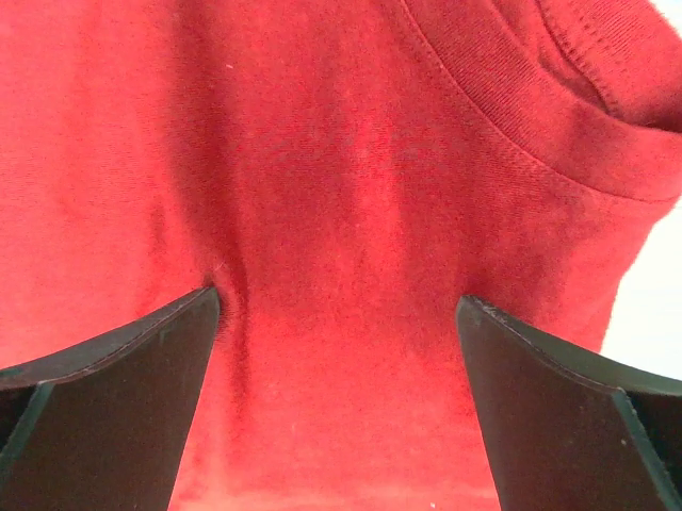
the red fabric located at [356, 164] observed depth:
13.3 cm.
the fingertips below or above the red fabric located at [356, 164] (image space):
Below.
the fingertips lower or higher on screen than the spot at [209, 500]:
Higher.
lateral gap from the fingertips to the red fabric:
Right 0.7 cm.
